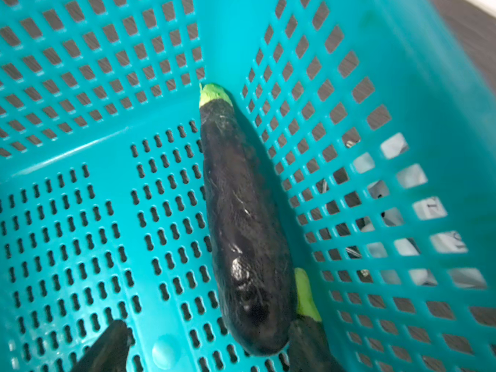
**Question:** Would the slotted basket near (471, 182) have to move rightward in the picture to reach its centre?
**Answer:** no

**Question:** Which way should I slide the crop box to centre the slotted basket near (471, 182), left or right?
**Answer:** right

